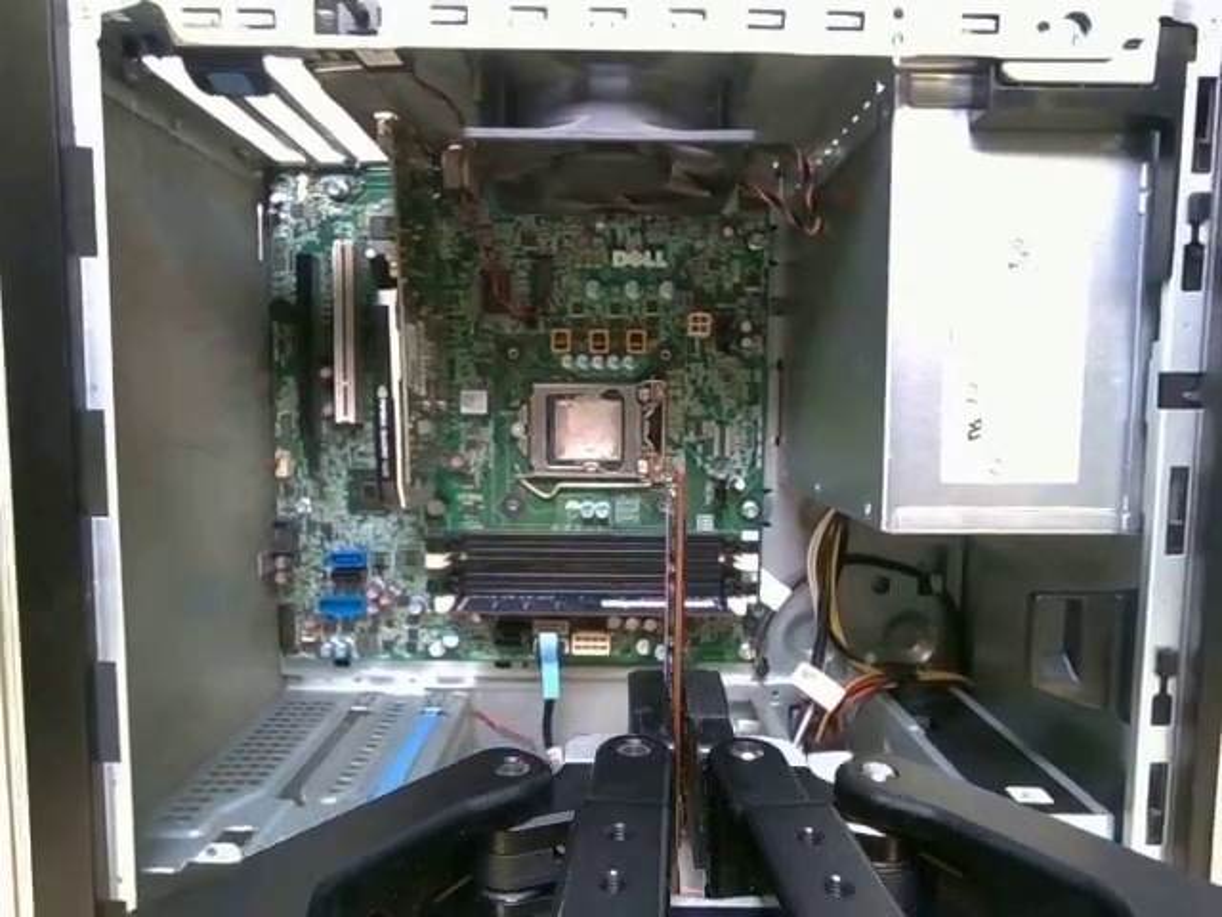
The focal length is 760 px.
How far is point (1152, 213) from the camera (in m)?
0.224
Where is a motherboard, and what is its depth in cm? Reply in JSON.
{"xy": [493, 381], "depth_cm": 37.6}
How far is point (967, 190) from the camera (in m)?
0.226
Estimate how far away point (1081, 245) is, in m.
0.228
